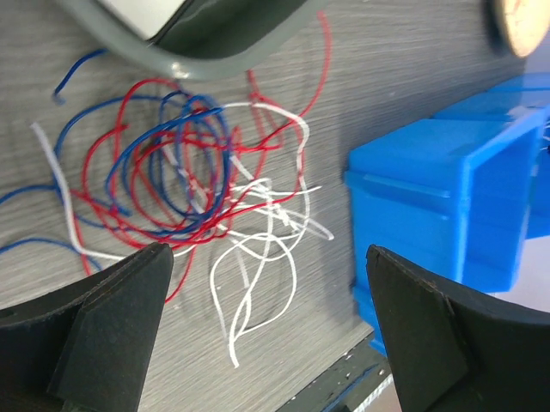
Report the point-to-point distance between pixel <489, 205> and pixel <111, 242>. (in m) Return JSON.
Answer:
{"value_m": 0.362}
Range to pixel <218, 173>? (in m) Return JSON.
Answer:
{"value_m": 0.231}
What's the camera depth reading for pixel <34, 113>? (in m) Return JSON.
Answer:
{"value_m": 0.161}
